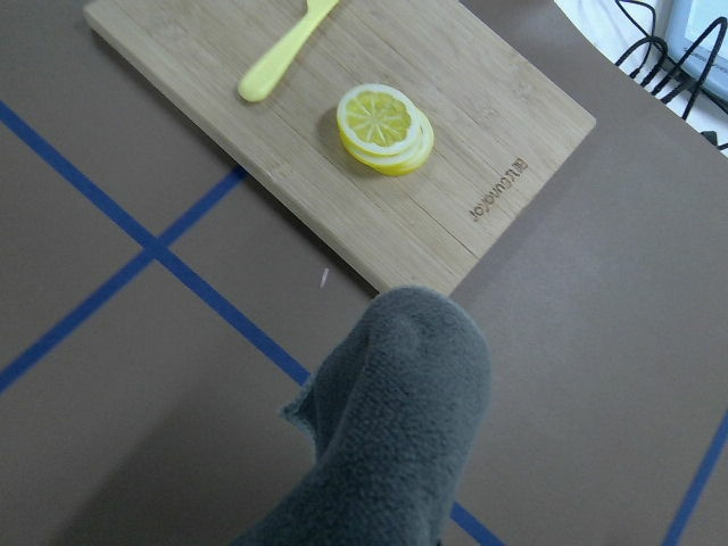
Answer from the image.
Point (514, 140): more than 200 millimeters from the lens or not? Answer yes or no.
yes
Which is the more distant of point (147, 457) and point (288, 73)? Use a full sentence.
In terms of distance to the camera, between point (147, 457) and point (288, 73) the larger belongs to point (288, 73).
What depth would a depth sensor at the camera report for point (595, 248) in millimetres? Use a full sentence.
The depth of point (595, 248) is 419 millimeters.
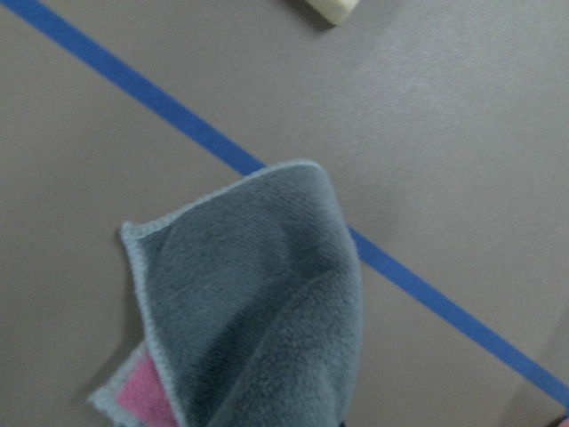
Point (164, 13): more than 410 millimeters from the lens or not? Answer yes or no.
no
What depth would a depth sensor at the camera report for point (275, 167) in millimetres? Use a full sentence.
The depth of point (275, 167) is 188 millimeters.
